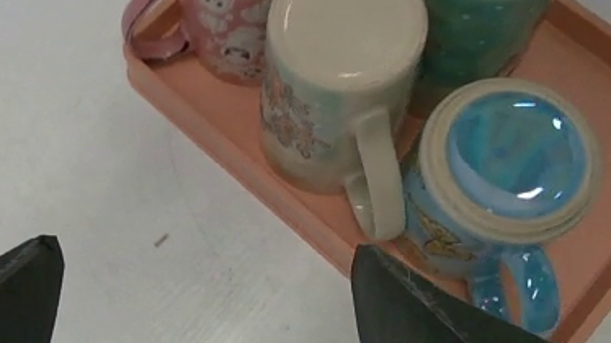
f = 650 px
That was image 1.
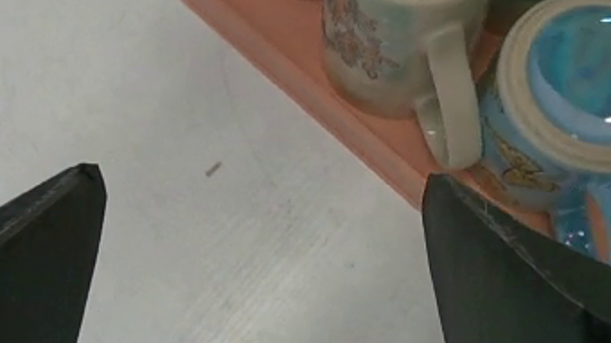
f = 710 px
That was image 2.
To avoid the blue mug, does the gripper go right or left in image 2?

Left

